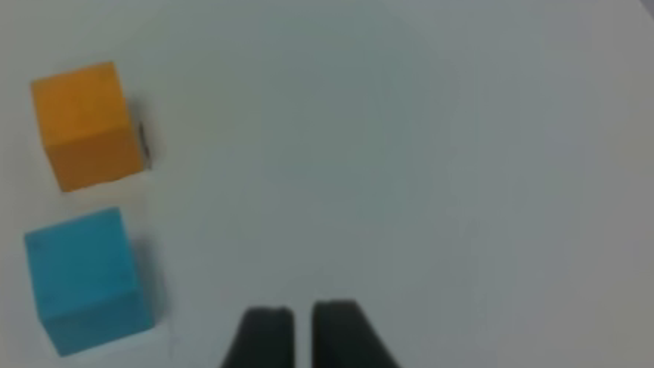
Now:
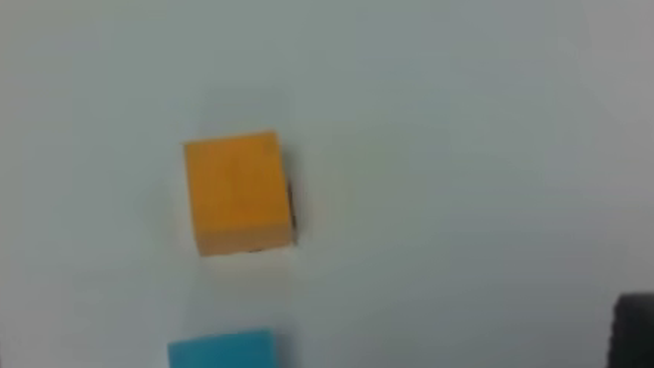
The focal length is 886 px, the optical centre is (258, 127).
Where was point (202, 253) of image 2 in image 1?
[63, 188]
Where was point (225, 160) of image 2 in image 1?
[68, 89]
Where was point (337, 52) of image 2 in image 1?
[174, 24]
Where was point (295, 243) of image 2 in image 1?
[150, 168]
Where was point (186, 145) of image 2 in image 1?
[33, 83]
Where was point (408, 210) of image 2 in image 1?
[247, 130]
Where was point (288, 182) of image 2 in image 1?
[139, 125]
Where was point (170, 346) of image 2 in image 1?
[26, 236]
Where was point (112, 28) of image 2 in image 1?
out of view
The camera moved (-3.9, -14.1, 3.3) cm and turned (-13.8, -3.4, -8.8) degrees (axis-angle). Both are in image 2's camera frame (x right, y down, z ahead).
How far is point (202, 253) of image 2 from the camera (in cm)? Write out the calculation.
Same point in image 1: (63, 188)
Lens distortion: small
With the camera's turn undone = (63, 188) rotated by (13.8, 3.4, 8.8) degrees = (124, -53)
Shift in y = -53 - 253 = -306 px
Pixels from centre = -53 - 127 = -180 px
Depth = (focal length * move down - pixels from centre * move ahead) / shift = (886 * (-14.1) - (-180) * 3.3) / (-306) = (-12492.6 - (-594)) / (-306) = -11898.6 / (-306) = 38.9 cm
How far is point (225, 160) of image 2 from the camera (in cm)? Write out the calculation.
Same point in image 1: (68, 89)
Lens distortion: small
With the camera's turn undone = (68, 89) rotated by (13.8, 3.4, 8.8) degrees = (140, -155)
Shift in y = -155 - 160 = -315 px
Pixels from centre = -155 - 127 = -282 px
Depth = (focal length * move down - pixels from centre * move ahead) / shift = (886 * (-14.1) - (-282) * 3.3) / (-315) = (-12492.6 - (-930.6)) / (-315) = -11562 / (-315) = 36.7 cm
